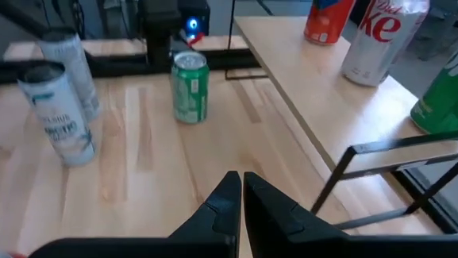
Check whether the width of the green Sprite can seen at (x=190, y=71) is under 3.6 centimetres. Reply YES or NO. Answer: NO
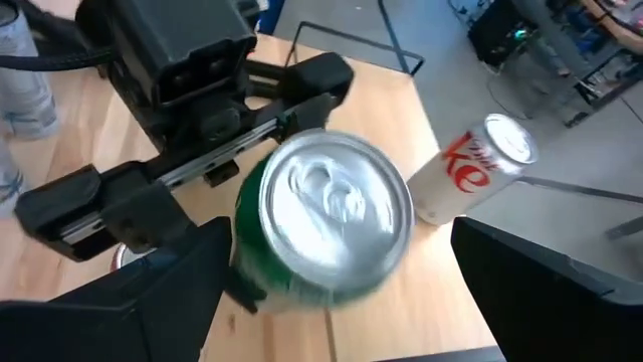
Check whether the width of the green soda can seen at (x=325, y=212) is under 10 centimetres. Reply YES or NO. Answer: YES
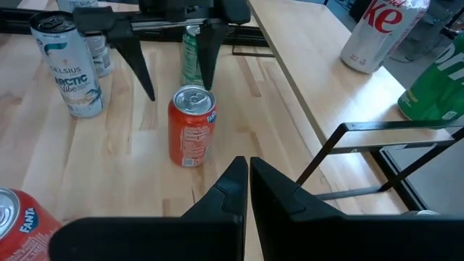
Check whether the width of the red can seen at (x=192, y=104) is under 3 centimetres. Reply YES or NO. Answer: NO
